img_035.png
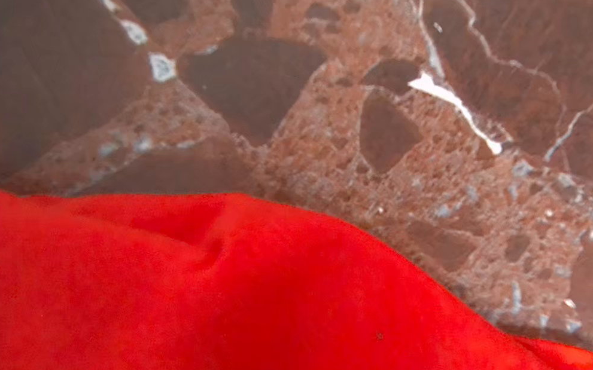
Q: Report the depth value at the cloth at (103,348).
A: 89mm
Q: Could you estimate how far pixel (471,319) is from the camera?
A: 85mm
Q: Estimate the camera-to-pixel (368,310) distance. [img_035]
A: 87mm
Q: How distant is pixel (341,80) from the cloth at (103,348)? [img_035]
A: 76mm
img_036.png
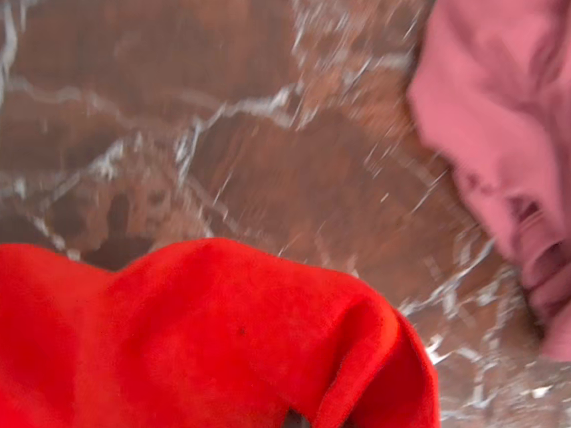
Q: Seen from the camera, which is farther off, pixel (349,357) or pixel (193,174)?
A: pixel (193,174)
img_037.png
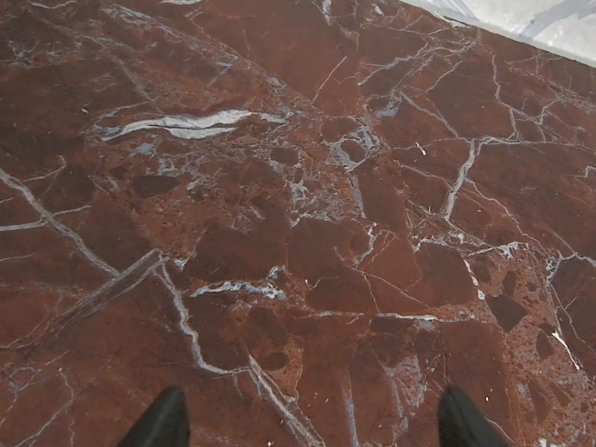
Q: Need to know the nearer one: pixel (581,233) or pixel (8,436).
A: pixel (8,436)
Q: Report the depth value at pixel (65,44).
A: 288mm
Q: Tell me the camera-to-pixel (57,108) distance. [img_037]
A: 271mm
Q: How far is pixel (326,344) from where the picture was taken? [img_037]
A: 259mm
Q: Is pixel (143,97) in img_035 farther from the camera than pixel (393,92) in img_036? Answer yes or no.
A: no
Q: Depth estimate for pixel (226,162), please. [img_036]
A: 243mm
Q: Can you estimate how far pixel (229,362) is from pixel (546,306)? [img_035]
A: 77mm
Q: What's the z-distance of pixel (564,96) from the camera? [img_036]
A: 213mm
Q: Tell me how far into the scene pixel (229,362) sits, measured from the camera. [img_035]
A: 89mm
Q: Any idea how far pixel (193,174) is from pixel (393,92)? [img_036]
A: 123mm
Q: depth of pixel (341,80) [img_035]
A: 100mm
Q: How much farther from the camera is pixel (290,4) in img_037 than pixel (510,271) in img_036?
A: 90mm
